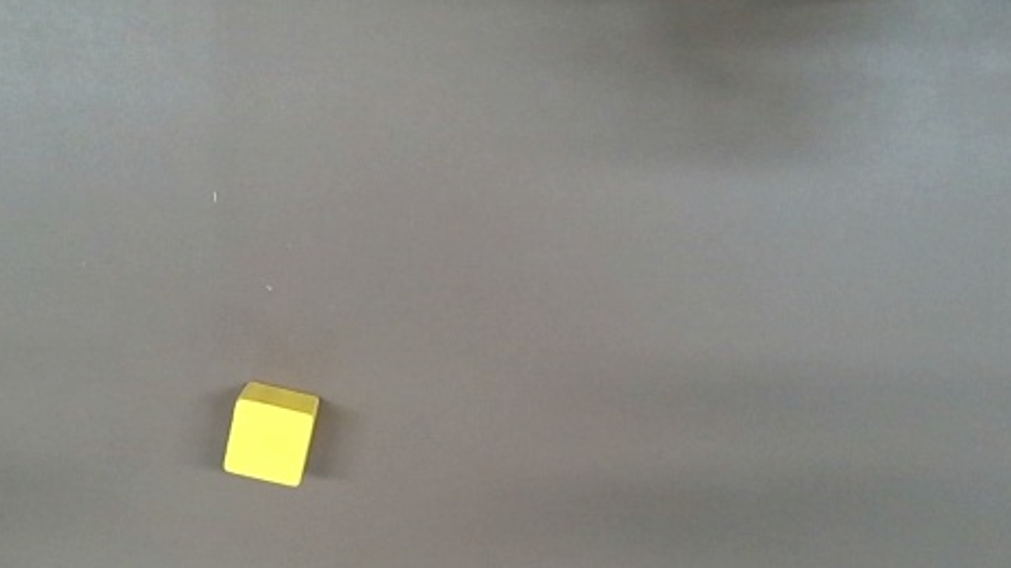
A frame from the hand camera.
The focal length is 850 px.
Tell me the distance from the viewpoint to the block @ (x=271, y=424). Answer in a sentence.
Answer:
From the lens, the block @ (x=271, y=424) is about 53.2 centimeters away.
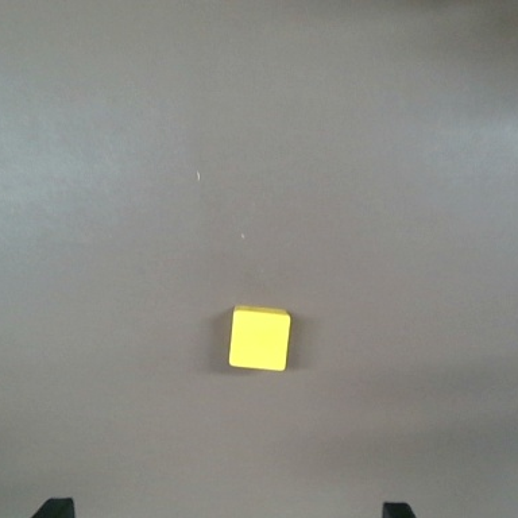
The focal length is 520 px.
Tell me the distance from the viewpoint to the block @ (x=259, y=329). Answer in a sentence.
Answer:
From the lens, the block @ (x=259, y=329) is about 45.4 centimeters away.
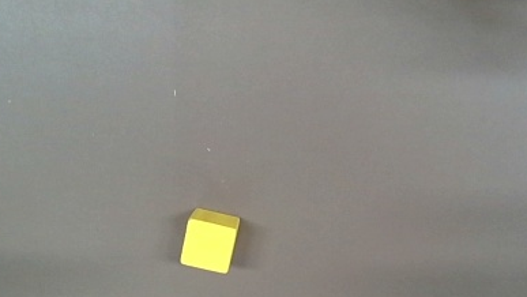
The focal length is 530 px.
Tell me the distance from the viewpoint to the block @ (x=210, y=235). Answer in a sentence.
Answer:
From the lens, the block @ (x=210, y=235) is about 53.2 centimeters away.
